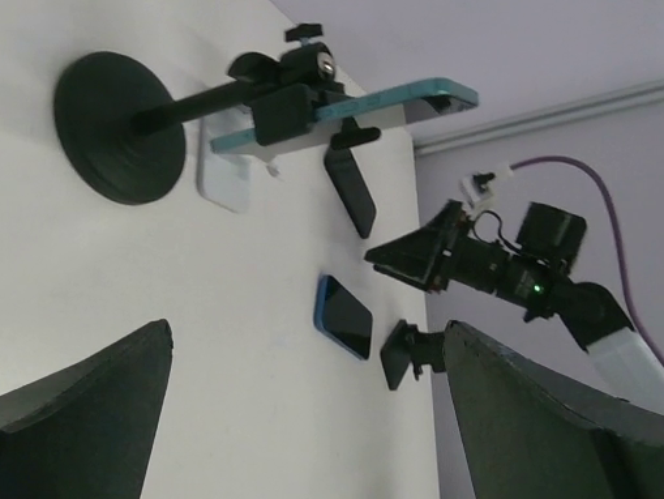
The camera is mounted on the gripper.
> I need to know which of the surface at (292, 291) and the surface at (489, 315) is farther from the camera.
surface at (489, 315)
> Is it the surface at (196, 391) or the surface at (596, 218) that's closer to the camera?
surface at (196, 391)
> How far is the surface at (369, 353) from where the picture was taken in inches? Just the number.
27.9
> How far does the surface at (493, 107) lie from the point of view of this shot in inches? Just the number.
36.8
